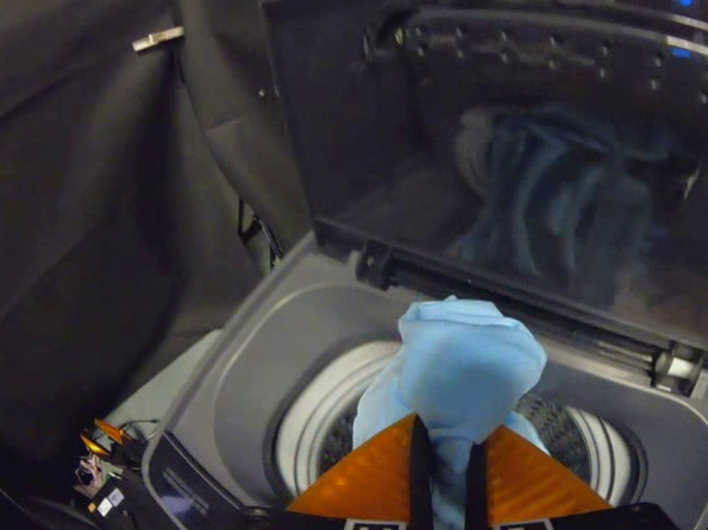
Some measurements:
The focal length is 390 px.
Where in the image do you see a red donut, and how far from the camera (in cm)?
Not in view
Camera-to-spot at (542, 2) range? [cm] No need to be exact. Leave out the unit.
11
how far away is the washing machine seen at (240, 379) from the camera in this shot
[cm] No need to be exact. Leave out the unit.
28
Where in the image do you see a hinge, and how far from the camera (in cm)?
(680, 368), 19 centimetres
